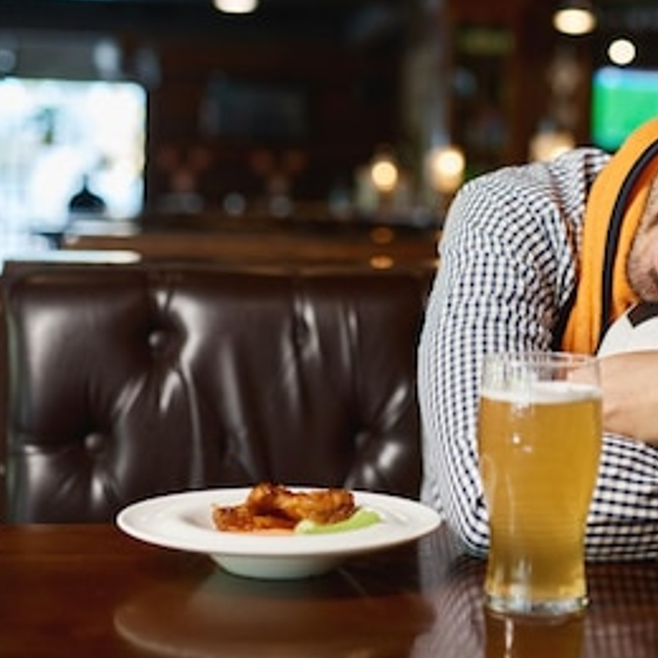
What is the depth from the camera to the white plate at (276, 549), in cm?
121.7
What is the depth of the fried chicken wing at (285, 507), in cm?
126.8
